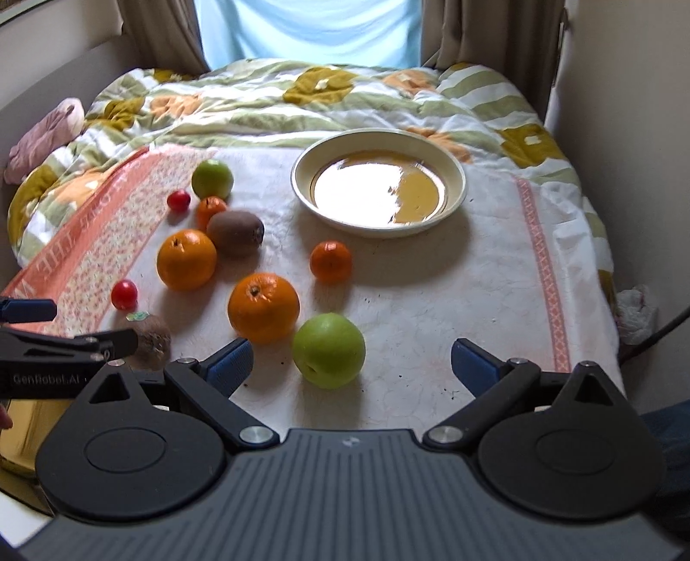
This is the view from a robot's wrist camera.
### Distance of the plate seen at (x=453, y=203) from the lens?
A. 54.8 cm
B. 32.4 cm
B

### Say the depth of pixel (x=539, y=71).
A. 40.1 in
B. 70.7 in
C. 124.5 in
A

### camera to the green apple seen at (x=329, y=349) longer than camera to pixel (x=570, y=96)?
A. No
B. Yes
A

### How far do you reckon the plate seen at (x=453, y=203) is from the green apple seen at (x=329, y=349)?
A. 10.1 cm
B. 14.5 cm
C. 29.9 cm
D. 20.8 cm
D

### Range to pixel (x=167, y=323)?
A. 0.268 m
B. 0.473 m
A

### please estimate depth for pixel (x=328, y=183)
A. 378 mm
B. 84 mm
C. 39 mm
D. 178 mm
A

